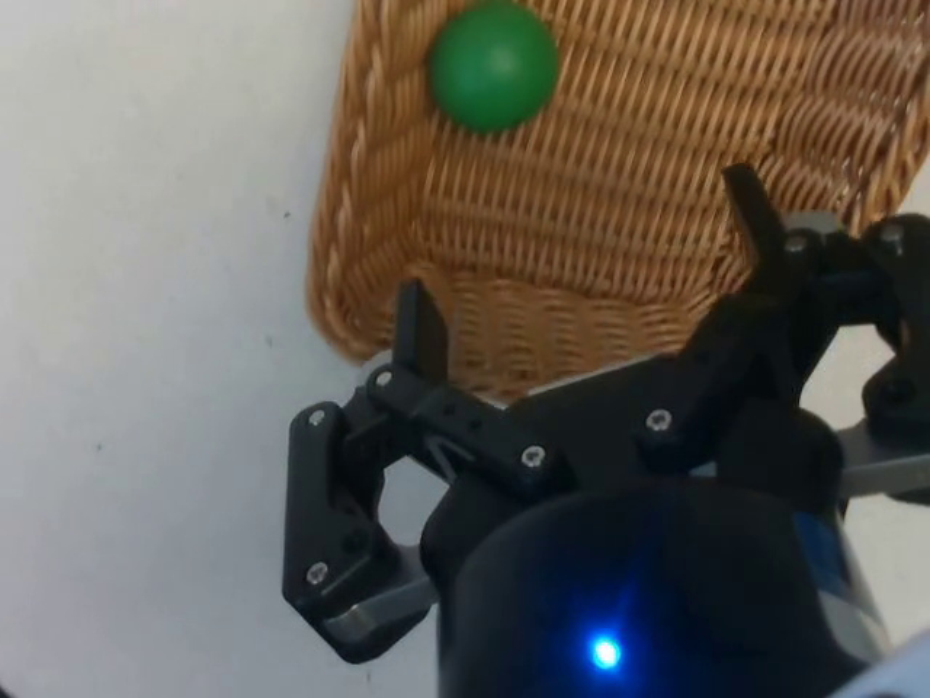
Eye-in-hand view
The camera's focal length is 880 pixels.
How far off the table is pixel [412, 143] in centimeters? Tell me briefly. Pixel [412, 143] is 2.9 cm above the table.
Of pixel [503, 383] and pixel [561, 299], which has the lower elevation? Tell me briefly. Of pixel [503, 383] and pixel [561, 299], pixel [561, 299] is lower.
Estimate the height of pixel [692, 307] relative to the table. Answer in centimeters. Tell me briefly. Pixel [692, 307] is 1.6 cm above the table.
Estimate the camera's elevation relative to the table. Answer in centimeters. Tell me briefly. The lens's height over the table is 33.9 cm.
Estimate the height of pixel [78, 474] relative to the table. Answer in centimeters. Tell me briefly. Pixel [78, 474] is 0.0 cm above the table.
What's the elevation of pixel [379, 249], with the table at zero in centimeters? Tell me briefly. Pixel [379, 249] is 3.6 cm above the table.
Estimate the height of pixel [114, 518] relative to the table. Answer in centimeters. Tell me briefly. Relative to the table, the height of pixel [114, 518] is 0.0 cm.
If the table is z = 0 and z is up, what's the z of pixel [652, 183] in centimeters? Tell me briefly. Measured up from the table, pixel [652, 183] is at 1.5 cm.
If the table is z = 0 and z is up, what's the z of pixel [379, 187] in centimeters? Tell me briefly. Relative to the table, the height of pixel [379, 187] is 4.5 cm.
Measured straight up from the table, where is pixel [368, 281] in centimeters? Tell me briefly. Relative to the table, the height of pixel [368, 281] is 4.3 cm.
